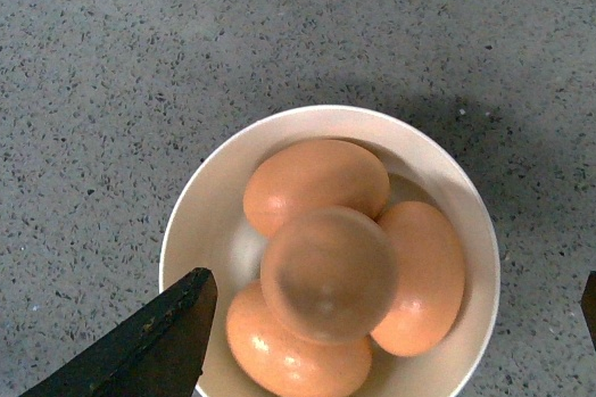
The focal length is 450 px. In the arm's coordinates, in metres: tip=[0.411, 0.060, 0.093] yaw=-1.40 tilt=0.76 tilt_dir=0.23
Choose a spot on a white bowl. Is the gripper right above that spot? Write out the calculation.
White bowl: at (209, 233)
Spot straight below the gripper: (388, 285)
Offset right in the picture: about -0.069 m
Offset up in the picture: about 0.019 m
Picture right, in the arm's axes = (cos(yaw), sin(yaw)) = (cos(-1.40), sin(-1.40)) = (0.170, -0.985)
Picture up, in the arm's axes = (-sin(yaw), cos(yaw)) = (0.985, 0.170)
Move = offset right * picture right + offset up * picture up = -0.069 * (0.170, -0.985) + 0.019 * (0.985, 0.170) = (0.007, 0.071) m
New position = tip + move = (0.411, 0.060) + (0.007, 0.071) = (0.418, 0.131) m
Length of the move = sqrt(0.007^2 + 0.071^2) = 0.071 m
Lined up (within 0.02 m)? 0.071 >= 0.02, so no
